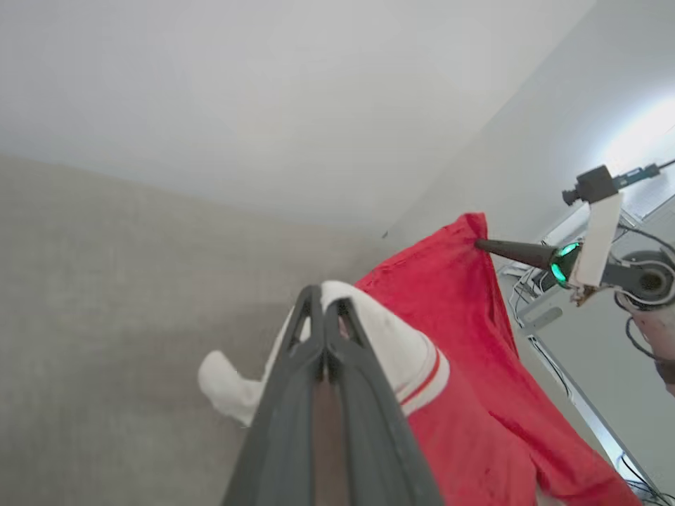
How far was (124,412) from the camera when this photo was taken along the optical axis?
18.1 cm

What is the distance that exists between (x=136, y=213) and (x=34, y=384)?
0.507ft

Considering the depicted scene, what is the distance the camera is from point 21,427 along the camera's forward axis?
0.15 meters

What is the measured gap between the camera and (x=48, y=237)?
0.23m

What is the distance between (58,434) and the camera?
0.16m

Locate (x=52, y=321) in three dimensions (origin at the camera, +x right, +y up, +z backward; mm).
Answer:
(-165, -40, -192)

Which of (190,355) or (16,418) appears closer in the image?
(16,418)

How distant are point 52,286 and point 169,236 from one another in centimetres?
9.4

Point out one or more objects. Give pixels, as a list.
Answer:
- short white sleeve [396,345]

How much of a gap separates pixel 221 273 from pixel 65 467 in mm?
161

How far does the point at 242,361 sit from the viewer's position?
240 mm

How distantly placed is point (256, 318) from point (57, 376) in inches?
5.12

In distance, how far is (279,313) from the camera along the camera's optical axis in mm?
291

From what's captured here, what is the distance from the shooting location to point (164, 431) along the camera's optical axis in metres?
0.18

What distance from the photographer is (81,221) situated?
0.25m

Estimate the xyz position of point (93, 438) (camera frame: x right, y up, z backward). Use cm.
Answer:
(-12.1, -9.3, -16.6)
